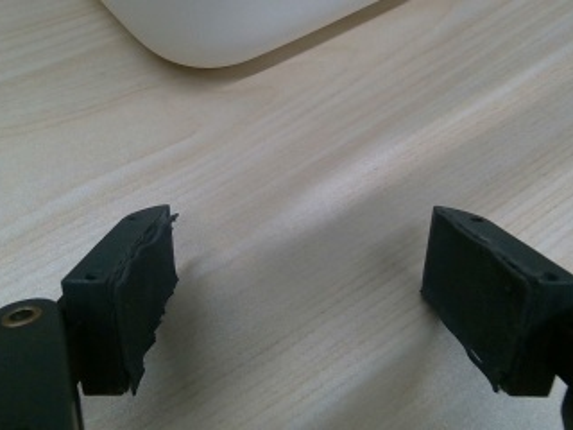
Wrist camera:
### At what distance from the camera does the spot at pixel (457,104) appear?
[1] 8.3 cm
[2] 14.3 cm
2

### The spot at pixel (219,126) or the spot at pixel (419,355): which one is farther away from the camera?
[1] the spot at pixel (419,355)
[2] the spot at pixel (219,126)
2

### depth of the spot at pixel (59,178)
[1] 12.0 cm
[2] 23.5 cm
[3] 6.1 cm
1

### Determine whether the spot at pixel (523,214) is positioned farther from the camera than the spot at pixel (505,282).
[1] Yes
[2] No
1

